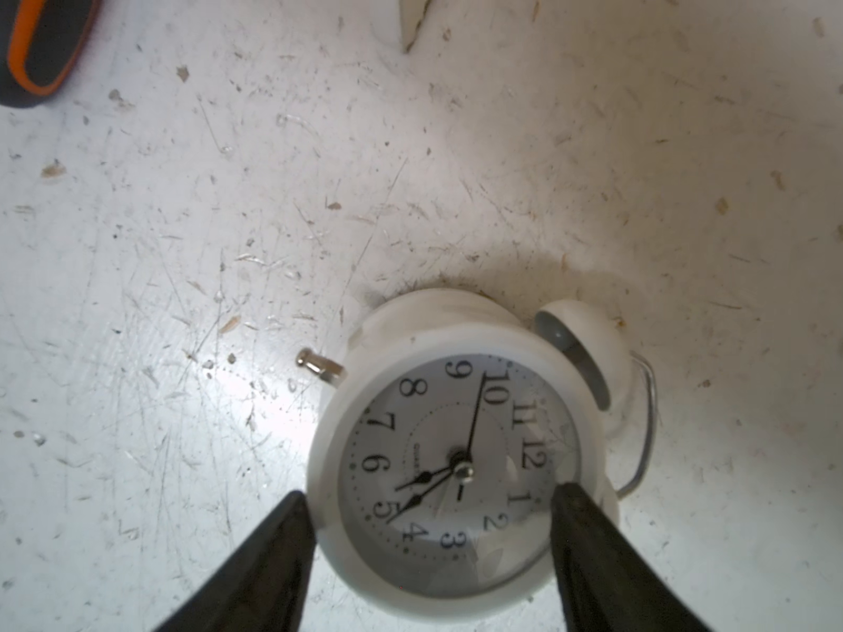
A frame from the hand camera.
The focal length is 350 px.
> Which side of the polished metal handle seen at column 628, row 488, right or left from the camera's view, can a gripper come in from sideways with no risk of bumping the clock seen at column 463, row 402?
right
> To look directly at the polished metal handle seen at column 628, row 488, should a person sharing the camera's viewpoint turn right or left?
right
